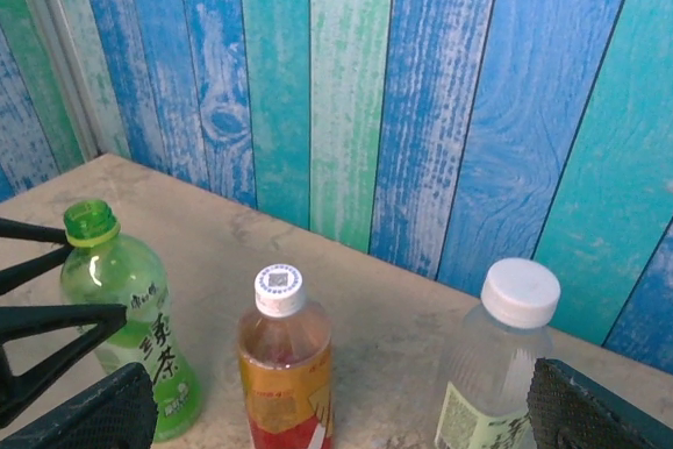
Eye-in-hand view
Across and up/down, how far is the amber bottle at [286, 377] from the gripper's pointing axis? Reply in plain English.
Aligning the claw with the amber bottle at [286, 377] in the tool frame takes 1.3 inches left and 5.6 inches down.
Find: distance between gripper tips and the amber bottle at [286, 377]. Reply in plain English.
The amber bottle at [286, 377] lies roughly 8.1 inches from the fingertips.
